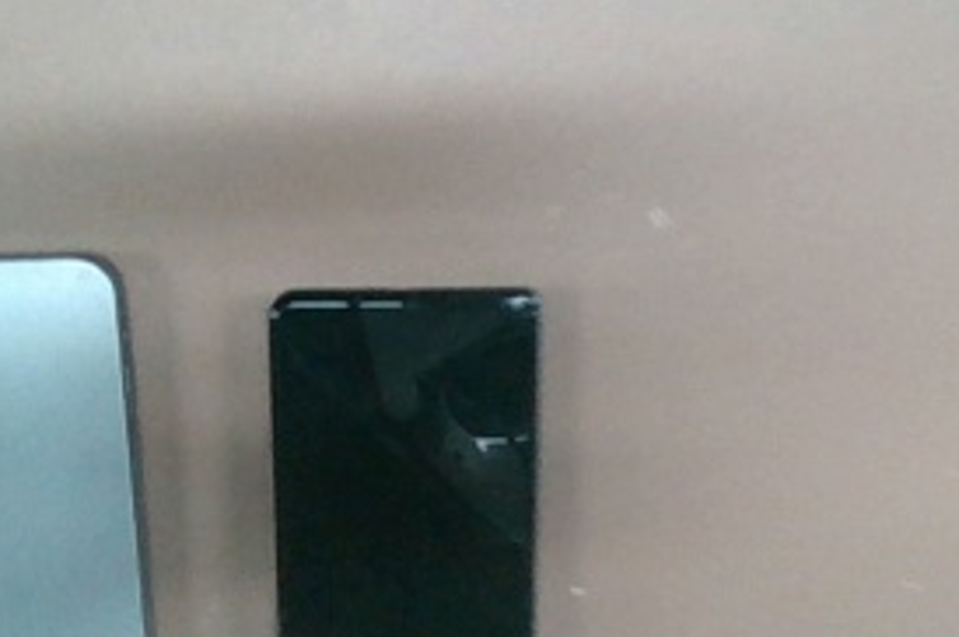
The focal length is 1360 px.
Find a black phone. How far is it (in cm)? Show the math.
Position in the image: (397, 386)
Edge pixels: (278, 556), (533, 556)
Size in the image = 533 - 278 = 255 px
Actual size ~ 7.0 cm
Depth = focal length * actual size / size in the image = 1360 * 7.0 / 255 = 37.3 cm
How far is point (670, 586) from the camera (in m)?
0.393
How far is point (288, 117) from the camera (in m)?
0.350
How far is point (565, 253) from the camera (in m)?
0.366
